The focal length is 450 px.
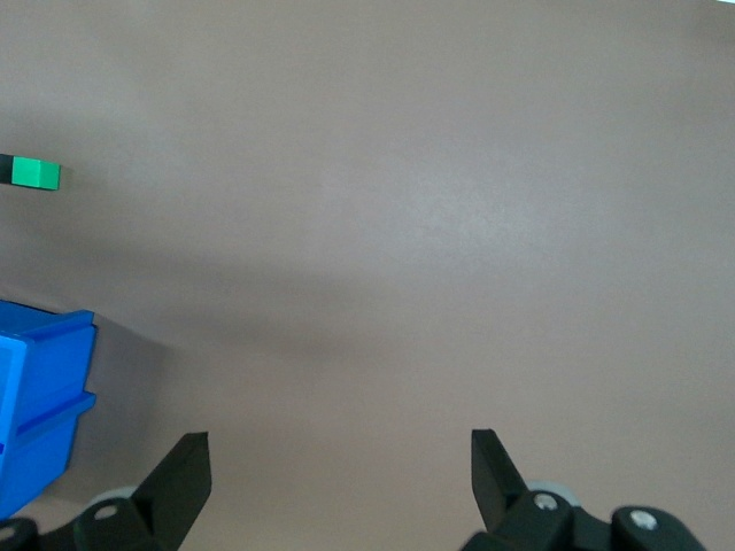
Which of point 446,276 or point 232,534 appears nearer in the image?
point 446,276

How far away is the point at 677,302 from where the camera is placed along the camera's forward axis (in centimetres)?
57.7

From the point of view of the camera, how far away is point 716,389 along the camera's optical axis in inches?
23.01

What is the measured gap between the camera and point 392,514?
62.2 centimetres

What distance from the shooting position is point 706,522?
60.1cm

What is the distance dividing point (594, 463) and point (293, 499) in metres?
0.42

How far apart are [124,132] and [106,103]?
4.5 cm

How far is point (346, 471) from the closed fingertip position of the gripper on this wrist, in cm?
50.4

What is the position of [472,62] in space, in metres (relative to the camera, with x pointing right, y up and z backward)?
(0.130, 0.274, -0.563)

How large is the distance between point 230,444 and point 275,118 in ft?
1.49

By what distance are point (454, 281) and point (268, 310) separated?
0.25 m

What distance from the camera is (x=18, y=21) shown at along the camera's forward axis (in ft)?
1.93

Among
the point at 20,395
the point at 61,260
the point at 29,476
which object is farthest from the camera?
the point at 61,260

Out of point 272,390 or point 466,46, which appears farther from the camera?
point 272,390

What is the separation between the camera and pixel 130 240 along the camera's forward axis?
607 mm

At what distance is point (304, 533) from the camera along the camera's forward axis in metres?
0.63

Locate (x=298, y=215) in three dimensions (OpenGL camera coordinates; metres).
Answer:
(-0.096, 0.083, -0.592)

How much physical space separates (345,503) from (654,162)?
0.62 meters

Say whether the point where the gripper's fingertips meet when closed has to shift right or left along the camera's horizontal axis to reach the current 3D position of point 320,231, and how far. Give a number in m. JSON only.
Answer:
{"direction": "left", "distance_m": 0.055}

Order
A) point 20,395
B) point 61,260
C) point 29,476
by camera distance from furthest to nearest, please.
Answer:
point 61,260, point 29,476, point 20,395

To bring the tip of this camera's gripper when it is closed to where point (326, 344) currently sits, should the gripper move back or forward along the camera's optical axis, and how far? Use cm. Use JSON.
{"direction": "forward", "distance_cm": 44.2}

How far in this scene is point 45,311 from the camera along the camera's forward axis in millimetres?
614

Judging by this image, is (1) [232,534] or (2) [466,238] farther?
(1) [232,534]

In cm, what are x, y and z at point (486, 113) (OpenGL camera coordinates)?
(14.9, 21.1, -56.8)

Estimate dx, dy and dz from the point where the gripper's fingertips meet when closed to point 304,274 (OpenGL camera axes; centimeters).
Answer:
(-7.7, 6.3, -43.5)

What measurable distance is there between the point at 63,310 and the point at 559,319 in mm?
684

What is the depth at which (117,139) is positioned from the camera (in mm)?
595
